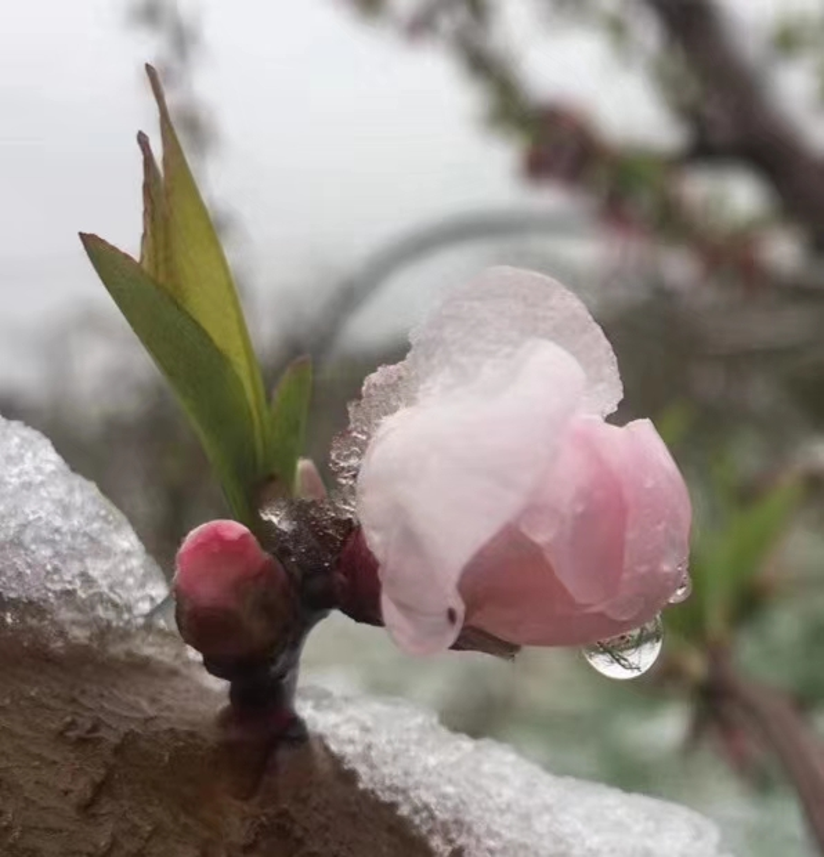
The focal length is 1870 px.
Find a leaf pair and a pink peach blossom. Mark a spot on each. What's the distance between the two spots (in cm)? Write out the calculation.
Leaf pair: pixel (205, 332), depth ≈ 9.6 cm
Pink peach blossom: pixel (513, 478), depth ≈ 7.9 cm
Difference in the image plane ≈ 1.6 cm
Depth difference = 9.6 - 7.9 = 1.7 cm
Straight-line distance = √(difference in the image plane² + depth difference²) = √(1.6² + 1.7²) = 2.3 cm
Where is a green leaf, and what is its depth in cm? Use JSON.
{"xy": [205, 267], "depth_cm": 10.0}
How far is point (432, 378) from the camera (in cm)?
8.7
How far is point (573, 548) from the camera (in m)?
0.082
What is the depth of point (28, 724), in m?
0.093
